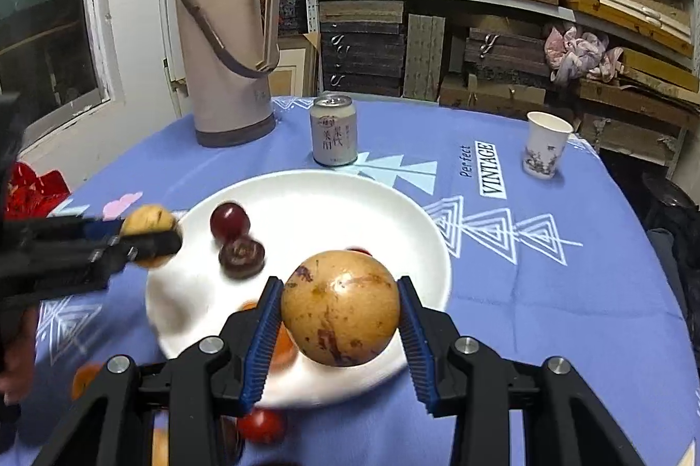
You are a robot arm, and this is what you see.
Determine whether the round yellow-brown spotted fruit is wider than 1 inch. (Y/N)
Y
